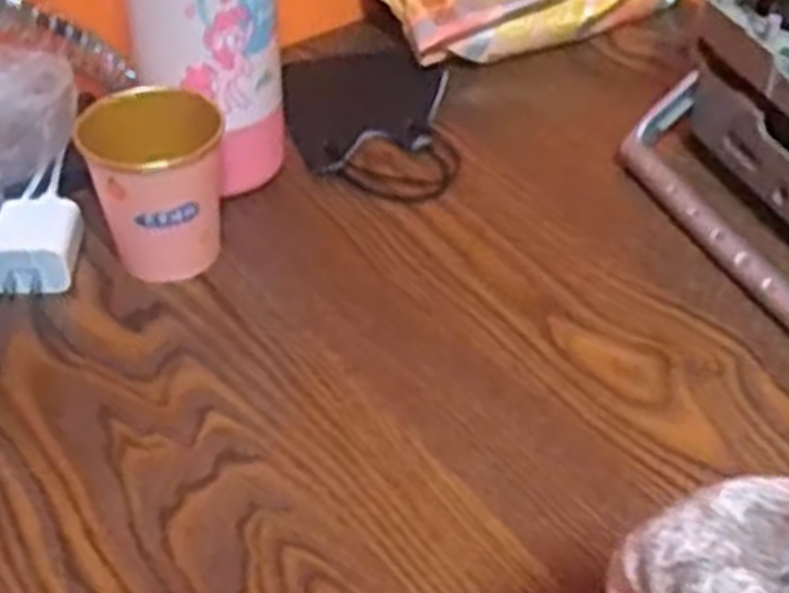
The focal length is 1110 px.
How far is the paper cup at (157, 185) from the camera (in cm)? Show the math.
Edge pixels: (147, 86), (147, 283)
True span ≈ 9.4 cm
Apparent span = 283 - 86 = 197 px
Distance from the camera = focal length × true span / apparent span = 1110 × 9.4 / 197 = 53.0 cm
